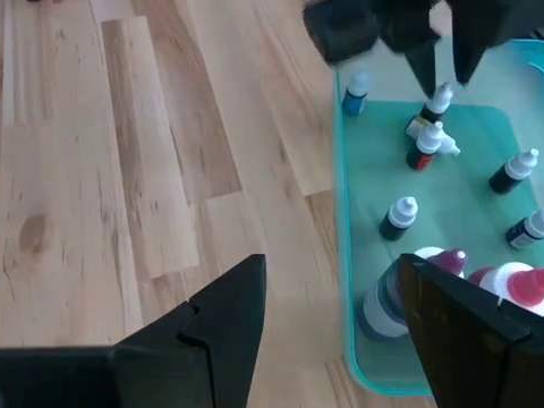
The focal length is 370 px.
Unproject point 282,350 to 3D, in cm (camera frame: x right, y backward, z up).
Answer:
(0.7, -24.0, -9.6)

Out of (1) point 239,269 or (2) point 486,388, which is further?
(1) point 239,269

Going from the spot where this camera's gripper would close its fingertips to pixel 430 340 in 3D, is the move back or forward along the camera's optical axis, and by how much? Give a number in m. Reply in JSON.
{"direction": "back", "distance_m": 0.025}

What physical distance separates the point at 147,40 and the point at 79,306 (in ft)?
0.840

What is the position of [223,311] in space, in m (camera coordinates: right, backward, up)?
(-0.009, -0.072, -0.021)

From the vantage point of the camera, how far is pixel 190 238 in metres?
0.276

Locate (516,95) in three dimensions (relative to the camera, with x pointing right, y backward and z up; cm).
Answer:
(23.7, -33.7, 10.5)

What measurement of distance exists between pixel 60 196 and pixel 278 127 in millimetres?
179

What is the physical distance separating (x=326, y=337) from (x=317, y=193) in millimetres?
109

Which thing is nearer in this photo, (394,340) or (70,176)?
(394,340)

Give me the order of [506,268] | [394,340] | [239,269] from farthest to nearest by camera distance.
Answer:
[394,340], [506,268], [239,269]

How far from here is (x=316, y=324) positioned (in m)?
0.247

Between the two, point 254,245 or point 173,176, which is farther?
point 173,176

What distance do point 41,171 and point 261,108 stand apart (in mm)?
183

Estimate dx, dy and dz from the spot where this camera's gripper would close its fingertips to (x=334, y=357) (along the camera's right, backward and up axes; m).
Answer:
(0.022, -0.130, -0.082)

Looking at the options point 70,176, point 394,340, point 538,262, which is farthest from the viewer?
point 70,176

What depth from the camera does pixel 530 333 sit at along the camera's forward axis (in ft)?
0.188

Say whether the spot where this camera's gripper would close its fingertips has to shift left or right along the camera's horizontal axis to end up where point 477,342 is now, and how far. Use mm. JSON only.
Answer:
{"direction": "right", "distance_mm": 18}

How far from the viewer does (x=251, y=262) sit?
0.328 feet

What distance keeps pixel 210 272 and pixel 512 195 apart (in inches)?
9.86

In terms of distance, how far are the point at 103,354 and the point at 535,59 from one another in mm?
455

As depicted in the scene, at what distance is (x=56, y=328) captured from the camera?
0.249m

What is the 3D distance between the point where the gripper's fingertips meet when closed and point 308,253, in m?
0.163

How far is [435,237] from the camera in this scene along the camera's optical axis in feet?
0.898

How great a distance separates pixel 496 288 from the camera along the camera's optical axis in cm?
16.4

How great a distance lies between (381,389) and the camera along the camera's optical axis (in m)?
0.225

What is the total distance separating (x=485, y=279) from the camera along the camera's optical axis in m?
0.175
